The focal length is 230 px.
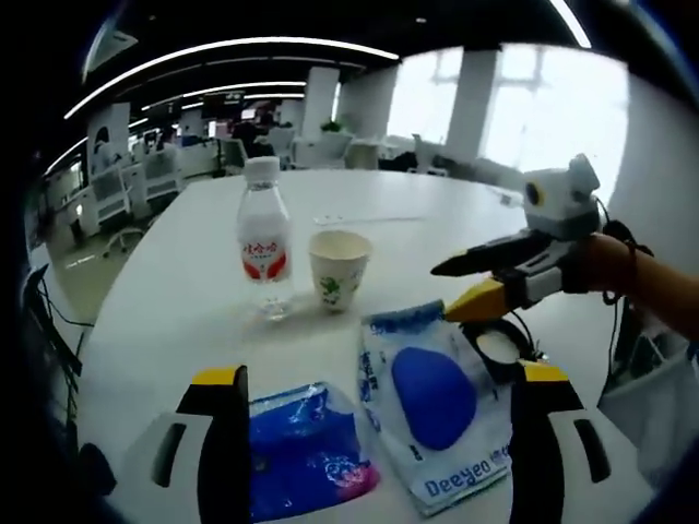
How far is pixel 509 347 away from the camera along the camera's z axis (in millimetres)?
257

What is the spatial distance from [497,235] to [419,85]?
3747 millimetres

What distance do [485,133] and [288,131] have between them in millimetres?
2404

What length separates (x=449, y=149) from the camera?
9.025 feet

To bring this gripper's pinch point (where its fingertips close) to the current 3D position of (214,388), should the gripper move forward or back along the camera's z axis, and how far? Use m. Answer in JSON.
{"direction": "back", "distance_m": 0.058}

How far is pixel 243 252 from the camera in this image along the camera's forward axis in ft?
0.638

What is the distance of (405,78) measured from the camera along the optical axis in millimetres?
3113

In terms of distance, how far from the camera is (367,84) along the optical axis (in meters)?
4.093

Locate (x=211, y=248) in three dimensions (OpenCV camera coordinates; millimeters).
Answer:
(-300, -38, 354)

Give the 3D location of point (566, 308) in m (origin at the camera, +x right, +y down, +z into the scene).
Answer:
(0.400, 0.082, 0.351)

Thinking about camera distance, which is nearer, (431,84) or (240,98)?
(240,98)

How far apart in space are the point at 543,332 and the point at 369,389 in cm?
29.3

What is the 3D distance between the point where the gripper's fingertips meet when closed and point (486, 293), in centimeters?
9.1

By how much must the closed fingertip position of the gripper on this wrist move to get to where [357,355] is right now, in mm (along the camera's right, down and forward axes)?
(-13, 40, 107)

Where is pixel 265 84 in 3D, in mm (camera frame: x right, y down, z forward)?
(-2545, -4390, 3768)

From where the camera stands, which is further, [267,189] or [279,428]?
[267,189]

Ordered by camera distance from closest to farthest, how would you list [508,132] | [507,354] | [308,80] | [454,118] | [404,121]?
[507,354] < [508,132] < [454,118] < [404,121] < [308,80]

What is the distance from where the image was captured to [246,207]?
0.178m

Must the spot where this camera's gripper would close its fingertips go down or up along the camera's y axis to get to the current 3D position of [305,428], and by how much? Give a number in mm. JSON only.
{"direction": "down", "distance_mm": 66}

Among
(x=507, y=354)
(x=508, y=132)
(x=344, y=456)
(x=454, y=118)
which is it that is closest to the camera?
(x=344, y=456)

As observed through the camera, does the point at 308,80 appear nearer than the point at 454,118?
No

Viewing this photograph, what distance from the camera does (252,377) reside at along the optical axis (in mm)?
187

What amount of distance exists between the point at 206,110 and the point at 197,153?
61.55 inches

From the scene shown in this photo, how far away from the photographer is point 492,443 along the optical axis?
14.2 centimetres

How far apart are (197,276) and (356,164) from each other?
3.074 meters

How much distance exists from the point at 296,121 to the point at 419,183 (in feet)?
17.021

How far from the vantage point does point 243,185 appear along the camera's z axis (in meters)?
0.695
